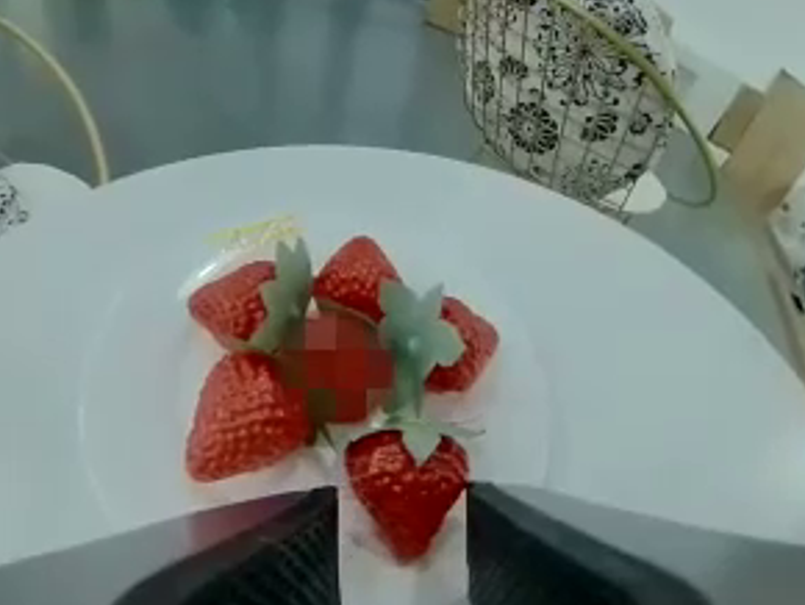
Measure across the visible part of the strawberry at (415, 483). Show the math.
True size ≈ 2.9 cm
Edge pixels: (367, 512), (465, 454)
Size in pixels = √((465 − 367)² + (512 − 454)²) = 114 px
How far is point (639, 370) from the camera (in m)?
0.173
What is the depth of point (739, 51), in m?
2.116
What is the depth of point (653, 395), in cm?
16.6
